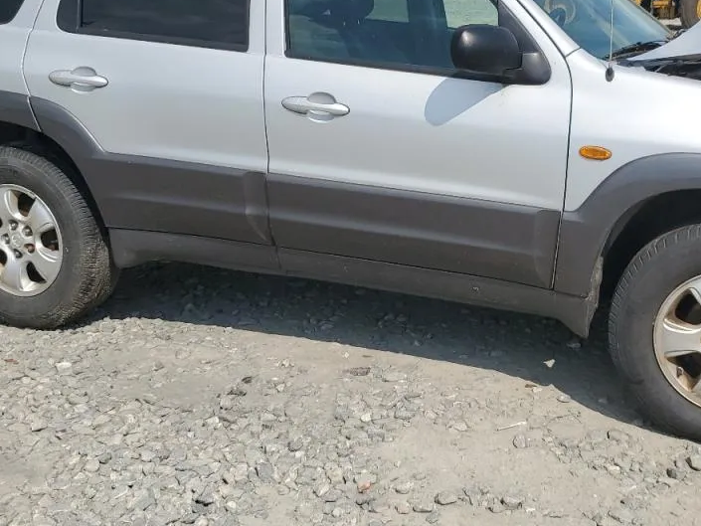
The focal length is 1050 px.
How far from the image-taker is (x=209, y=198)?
14.5ft

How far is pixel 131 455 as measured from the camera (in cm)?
391

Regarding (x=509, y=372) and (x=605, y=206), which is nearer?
(x=605, y=206)

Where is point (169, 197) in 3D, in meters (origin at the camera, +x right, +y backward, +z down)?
(-0.76, -4.51, -0.28)

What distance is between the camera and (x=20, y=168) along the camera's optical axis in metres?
4.76

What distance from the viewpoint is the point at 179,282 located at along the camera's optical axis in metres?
5.61

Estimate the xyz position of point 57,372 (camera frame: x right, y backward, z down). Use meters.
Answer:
(-1.23, -4.63, 0.46)

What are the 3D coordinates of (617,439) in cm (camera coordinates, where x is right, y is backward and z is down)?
(99, -386, 65)

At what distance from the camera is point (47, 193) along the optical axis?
4750 mm

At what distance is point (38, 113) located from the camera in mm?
4646

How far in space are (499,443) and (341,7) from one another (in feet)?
5.88

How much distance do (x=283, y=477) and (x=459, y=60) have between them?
158cm

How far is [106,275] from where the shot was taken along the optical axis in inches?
192

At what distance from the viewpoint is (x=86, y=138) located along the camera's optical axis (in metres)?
4.57

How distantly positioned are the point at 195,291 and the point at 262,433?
5.21 ft

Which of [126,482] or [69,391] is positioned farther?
[69,391]

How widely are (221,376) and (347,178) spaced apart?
103 cm

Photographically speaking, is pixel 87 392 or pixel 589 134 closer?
pixel 589 134

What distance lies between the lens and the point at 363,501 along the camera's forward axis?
357cm

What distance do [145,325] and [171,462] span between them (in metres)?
1.34

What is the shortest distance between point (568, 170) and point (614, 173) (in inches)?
6.7
